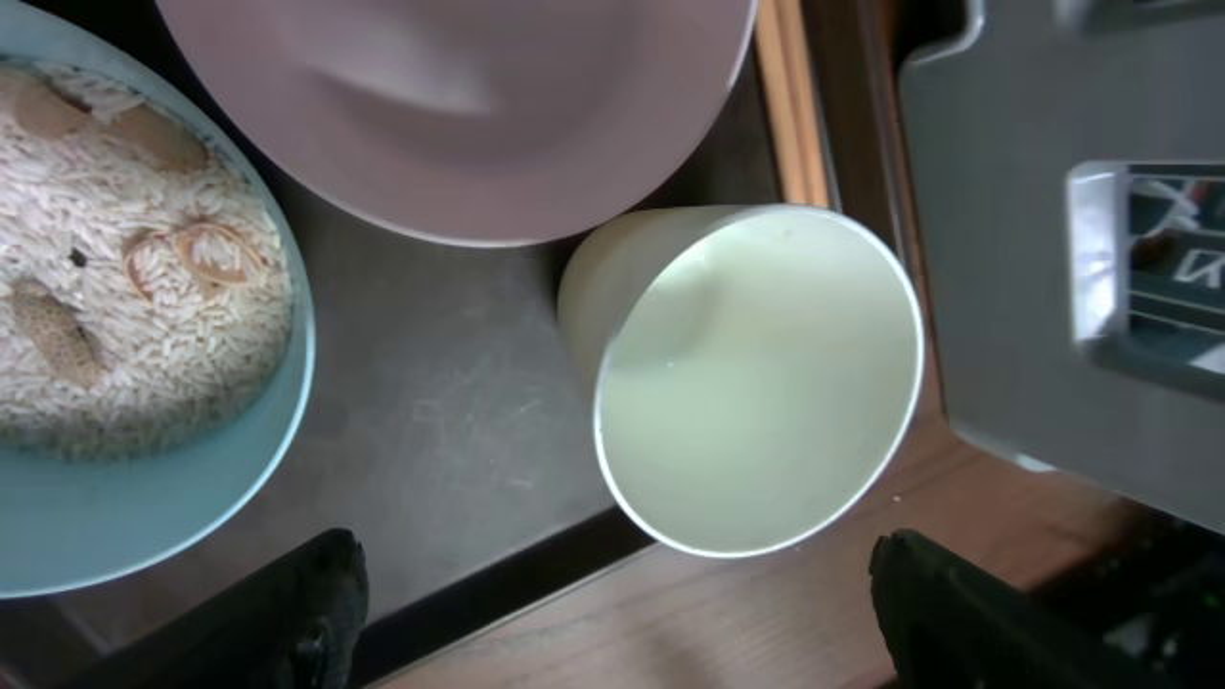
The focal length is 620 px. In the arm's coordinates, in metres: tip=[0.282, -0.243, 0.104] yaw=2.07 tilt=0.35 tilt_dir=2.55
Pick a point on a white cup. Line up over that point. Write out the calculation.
White cup: at (737, 309)
Spot straight below the gripper: (507, 353)
Gap right in the image ≈ 0.066 m
Gap up in the image ≈ 0.016 m
Image right, in the arm's axes = (cos(yaw), sin(yaw)) = (cos(2.07), sin(2.07)) = (-0.479, 0.878)
Image up, in the arm's axes = (-sin(yaw), cos(yaw)) = (-0.878, -0.479)
Move = gap right × image right + gap up × image up = 0.066 × (-0.479, 0.878) + 0.016 × (-0.878, -0.479) = (-0.046, 0.050) m
Target = tip + move = (0.282, -0.243) + (-0.046, 0.050) = (0.236, -0.193) m
Distance to move = √((-0.046)² + 0.050²) = 0.068 m
Lined up already (within 0.02 m)? 0.068 ≥ 0.02, so no
